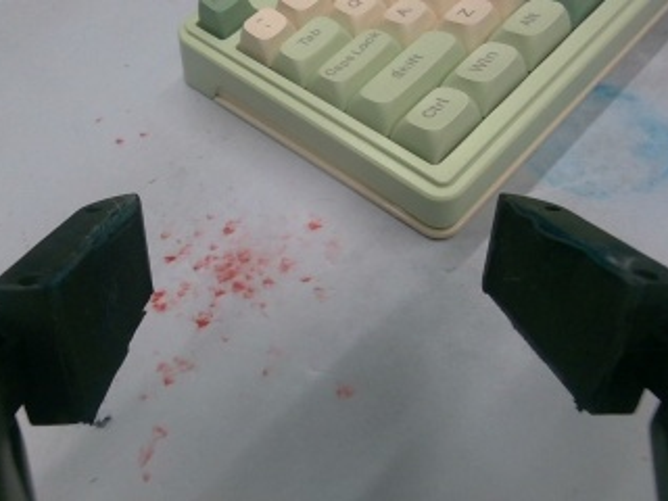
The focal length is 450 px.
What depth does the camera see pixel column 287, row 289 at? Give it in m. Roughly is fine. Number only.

0.15

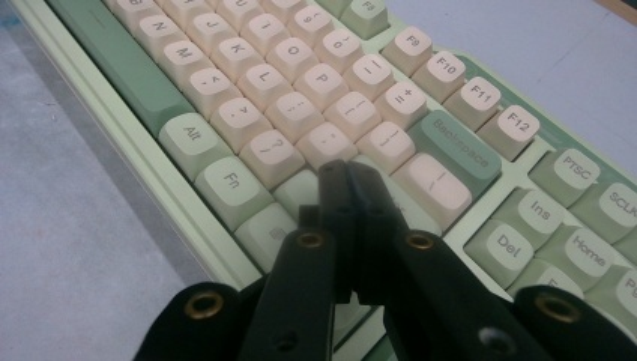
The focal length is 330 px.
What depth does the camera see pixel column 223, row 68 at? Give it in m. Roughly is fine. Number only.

0.13

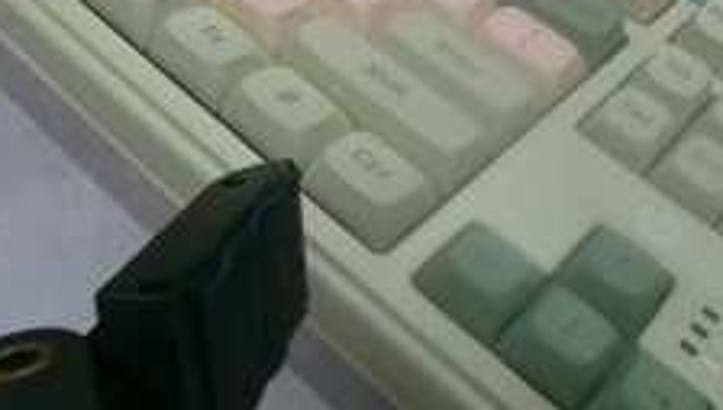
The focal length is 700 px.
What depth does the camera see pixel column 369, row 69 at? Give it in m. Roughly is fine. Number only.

0.15

